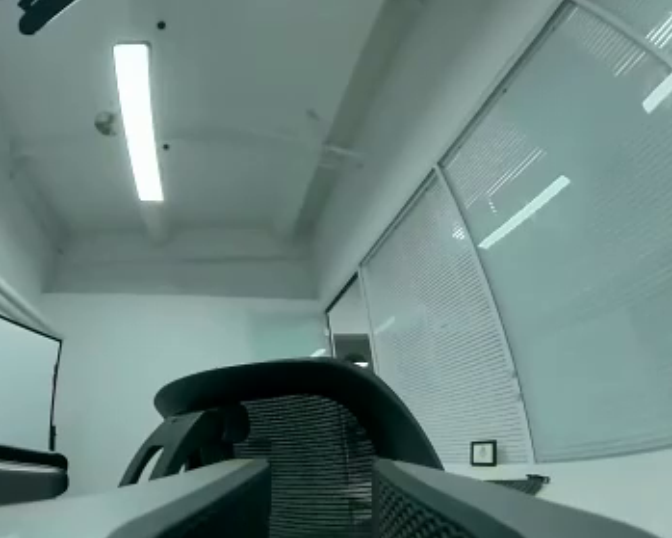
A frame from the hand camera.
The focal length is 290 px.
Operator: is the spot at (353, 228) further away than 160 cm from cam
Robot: Yes.
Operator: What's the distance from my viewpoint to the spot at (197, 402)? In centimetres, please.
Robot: 25 cm.
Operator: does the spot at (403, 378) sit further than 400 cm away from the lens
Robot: No.
